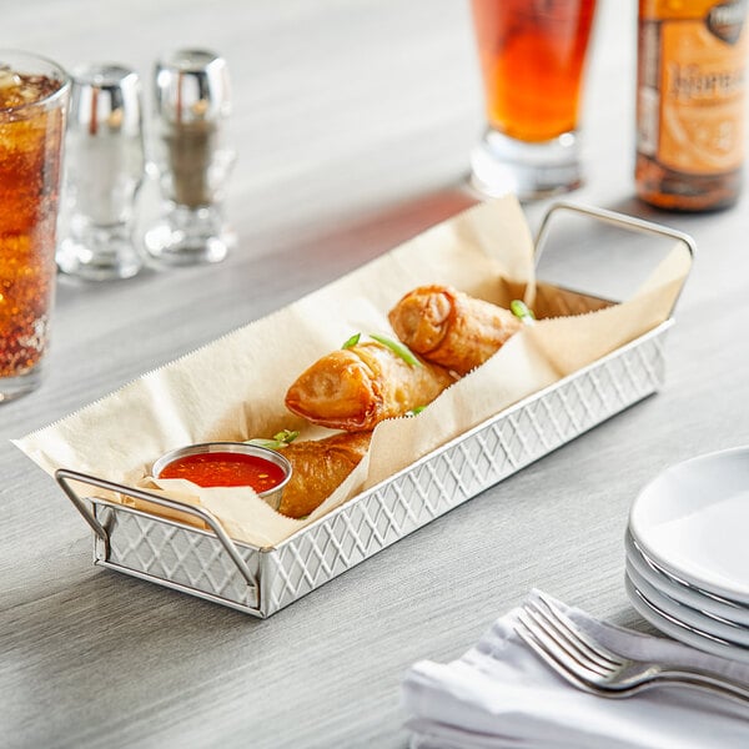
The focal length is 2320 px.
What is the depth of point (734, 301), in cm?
135.1
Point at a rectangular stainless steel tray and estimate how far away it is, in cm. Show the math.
Pixel: (376, 503)
Endpoints: (96, 563), (660, 363)
Span in the image = sqrt((660 - 96)^2 + (563 - 363)^2) = 598 px
Real span: about 27.0 cm
Distance from the camera = focal length * real span / span in the image = 2320 * 27.0 / 598 = 104.7 cm
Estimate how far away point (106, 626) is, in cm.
101.6
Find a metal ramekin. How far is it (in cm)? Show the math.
Pixel: (232, 448)
Endpoints: (161, 456), (290, 473)
Span in the image = sqrt((290 - 161)^2 + (473 - 456)^2) = 130 px
Real span: about 6.0 cm
Distance from the camera = focal length * real span / span in the image = 2320 * 6.0 / 130 = 107.1 cm
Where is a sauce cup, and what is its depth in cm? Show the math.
Pixel: (229, 467)
Endpoints: (157, 460), (290, 476)
Span in the image = sqrt((290 - 157)^2 + (476 - 460)^2) = 134 px
Real span: about 6.1 cm
Distance from the camera = focal length * real span / span in the image = 2320 * 6.1 / 134 = 105.6 cm
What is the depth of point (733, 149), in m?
1.449
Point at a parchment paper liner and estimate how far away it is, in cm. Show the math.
Pixel: (318, 327)
Endpoints: (44, 467), (688, 257)
Span in the image = sqrt((688 - 44)^2 + (467 - 257)^2) = 677 px
Real span: about 33.4 cm
Distance from the camera = focal length * real span / span in the image = 2320 * 33.4 / 677 = 114.5 cm
